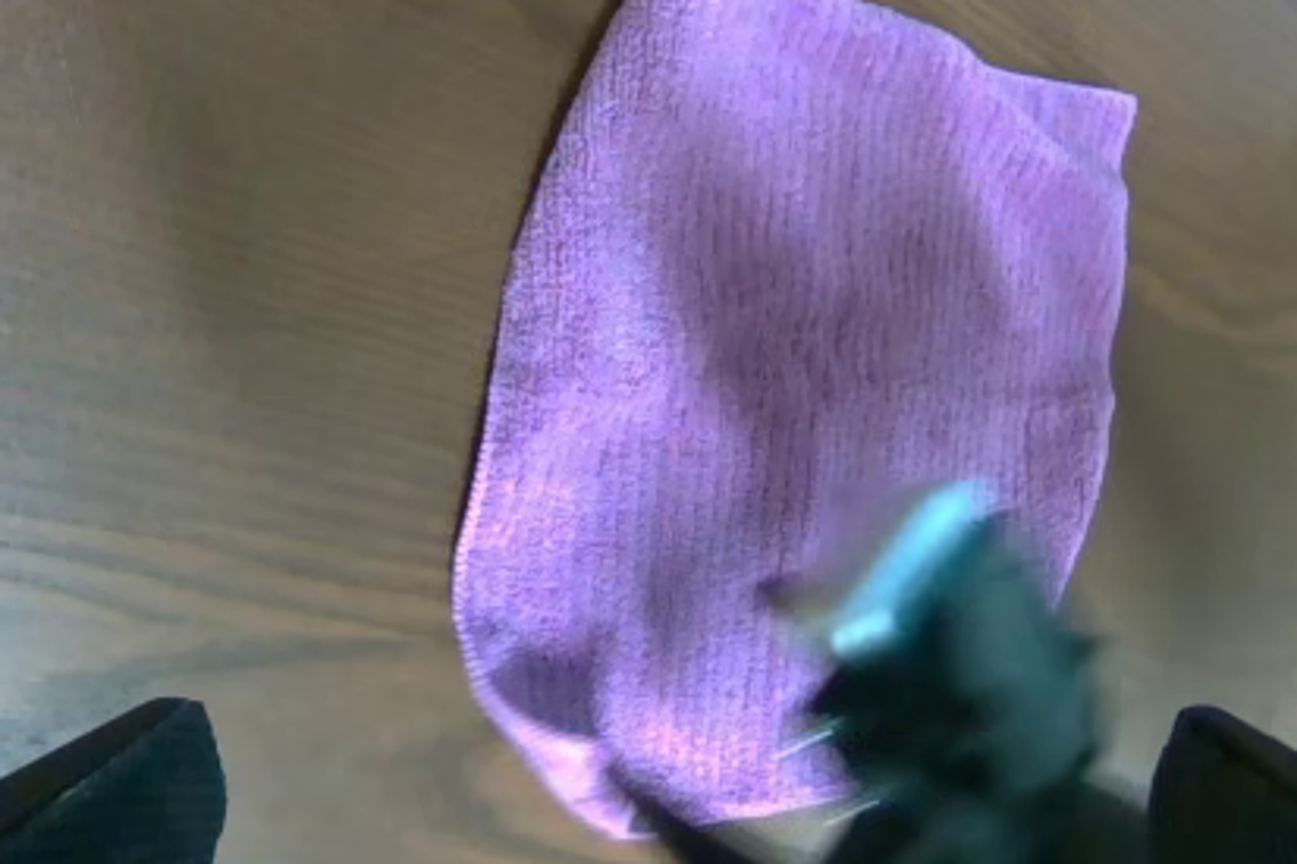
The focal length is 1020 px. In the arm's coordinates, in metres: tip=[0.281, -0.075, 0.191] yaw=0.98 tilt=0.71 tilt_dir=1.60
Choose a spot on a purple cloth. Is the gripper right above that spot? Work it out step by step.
Purple cloth: at (811, 300)
Spot straight below the gripper: (214, 477)
Error right in the image ≈ 0.199 m
Error up in the image ≈ 0.049 m
Image right, in the arm's axes = (cos(yaw), sin(yaw)) = (cos(0.98), sin(0.98)) = (0.557, 0.830)
Image up, in the arm's axes = (-sin(yaw), cos(yaw)) = (-0.830, 0.557)
Move = error right × image right + error up × image up = 0.199 × (0.557, 0.830) + 0.049 × (-0.830, 0.557) = (0.070, 0.192) m
New position = tip + move = (0.281, -0.075) + (0.070, 0.192) = (0.351, 0.117) m
Length of the move = √(0.070² + 0.192²) = 0.204 m
Lined up (within 0.02 m)? 0.204 ≥ 0.02, so no
